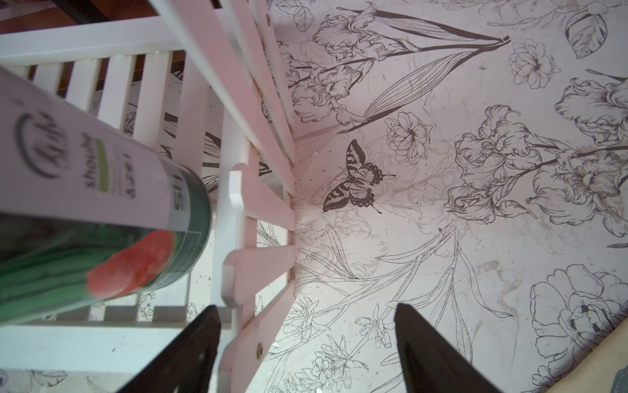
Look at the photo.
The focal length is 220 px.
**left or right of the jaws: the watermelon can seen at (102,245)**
Left

